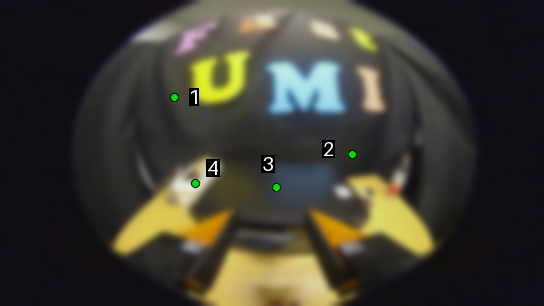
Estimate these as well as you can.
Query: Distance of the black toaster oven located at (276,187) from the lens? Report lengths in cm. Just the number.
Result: 27.9
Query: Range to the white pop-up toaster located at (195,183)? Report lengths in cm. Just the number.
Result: 31.6
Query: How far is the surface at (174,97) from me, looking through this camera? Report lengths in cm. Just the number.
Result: 50.0
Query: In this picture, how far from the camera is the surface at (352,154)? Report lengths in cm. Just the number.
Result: 64.9
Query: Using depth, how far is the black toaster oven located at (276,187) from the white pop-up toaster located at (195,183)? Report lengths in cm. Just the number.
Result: 22.0
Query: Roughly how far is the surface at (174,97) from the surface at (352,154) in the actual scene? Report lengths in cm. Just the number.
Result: 101.5
